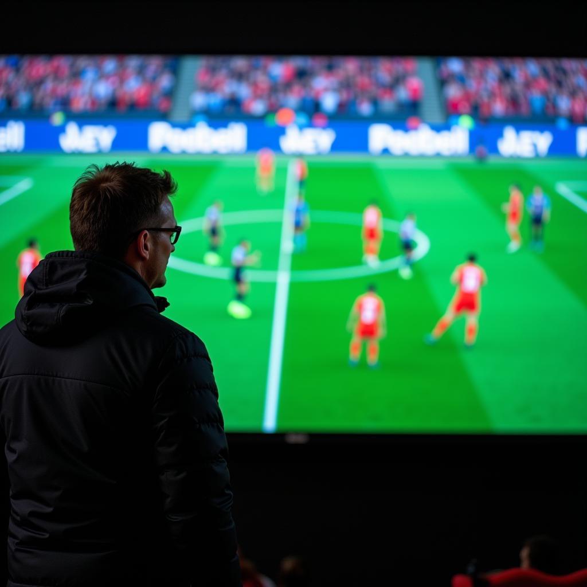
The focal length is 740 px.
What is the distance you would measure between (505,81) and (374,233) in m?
1.46

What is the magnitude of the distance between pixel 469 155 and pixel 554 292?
43.9 inches

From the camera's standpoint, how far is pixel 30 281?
171 centimetres

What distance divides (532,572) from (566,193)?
2.74 meters

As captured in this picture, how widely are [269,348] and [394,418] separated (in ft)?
3.29

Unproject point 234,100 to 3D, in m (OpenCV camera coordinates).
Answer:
(-0.40, -1.32, 5.04)

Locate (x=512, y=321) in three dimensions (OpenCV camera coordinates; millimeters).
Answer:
(1516, 192, 5113)

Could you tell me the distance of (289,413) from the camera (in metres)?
4.80

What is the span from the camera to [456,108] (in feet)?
16.0

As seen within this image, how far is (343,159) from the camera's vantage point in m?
5.17

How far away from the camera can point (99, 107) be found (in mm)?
5035

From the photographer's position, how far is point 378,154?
17.4 feet

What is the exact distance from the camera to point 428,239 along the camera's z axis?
17.5ft

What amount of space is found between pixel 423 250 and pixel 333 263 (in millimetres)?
700

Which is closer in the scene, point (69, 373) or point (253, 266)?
point (69, 373)

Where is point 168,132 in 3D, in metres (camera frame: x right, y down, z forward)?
(-0.86, -1.11, 5.10)

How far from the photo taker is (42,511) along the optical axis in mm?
1649

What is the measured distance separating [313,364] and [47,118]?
242 centimetres

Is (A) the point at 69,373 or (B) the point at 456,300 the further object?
(B) the point at 456,300

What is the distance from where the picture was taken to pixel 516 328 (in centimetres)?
507

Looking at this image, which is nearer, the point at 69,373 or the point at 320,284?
the point at 69,373
